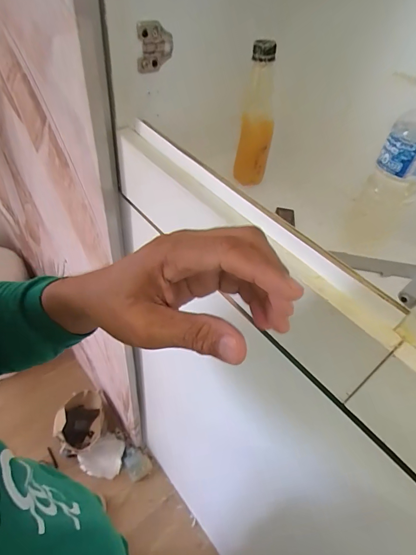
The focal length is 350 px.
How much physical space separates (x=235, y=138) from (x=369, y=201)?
0.909 feet

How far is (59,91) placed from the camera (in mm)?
502

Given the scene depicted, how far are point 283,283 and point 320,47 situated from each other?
421 millimetres

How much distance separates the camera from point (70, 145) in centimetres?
56.2

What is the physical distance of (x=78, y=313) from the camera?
0.286 metres

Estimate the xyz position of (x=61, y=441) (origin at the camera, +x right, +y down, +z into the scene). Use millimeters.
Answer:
(-555, 618, 1328)

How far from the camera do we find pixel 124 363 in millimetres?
997

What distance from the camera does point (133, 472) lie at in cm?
133.2

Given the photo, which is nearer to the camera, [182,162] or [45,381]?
[182,162]

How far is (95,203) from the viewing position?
610mm

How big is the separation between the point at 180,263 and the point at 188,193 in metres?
0.227

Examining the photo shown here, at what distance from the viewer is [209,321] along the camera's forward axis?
21.7 centimetres

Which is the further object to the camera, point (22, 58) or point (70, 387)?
point (70, 387)

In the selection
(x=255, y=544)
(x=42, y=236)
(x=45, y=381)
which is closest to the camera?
(x=255, y=544)

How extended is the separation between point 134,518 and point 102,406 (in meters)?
0.406

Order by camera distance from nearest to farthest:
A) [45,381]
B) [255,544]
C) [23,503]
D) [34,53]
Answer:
[23,503] < [34,53] < [255,544] < [45,381]

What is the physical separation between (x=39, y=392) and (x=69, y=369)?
5.84 inches

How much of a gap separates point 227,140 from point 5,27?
38.3cm

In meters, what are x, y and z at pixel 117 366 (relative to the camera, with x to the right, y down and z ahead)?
(-0.262, 0.257, 1.020)

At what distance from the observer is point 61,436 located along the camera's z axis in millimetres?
1348

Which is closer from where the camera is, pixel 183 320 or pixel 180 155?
pixel 183 320

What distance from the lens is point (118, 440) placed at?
142.1 cm

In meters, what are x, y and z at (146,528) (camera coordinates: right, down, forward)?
(-0.218, 0.888, 1.243)
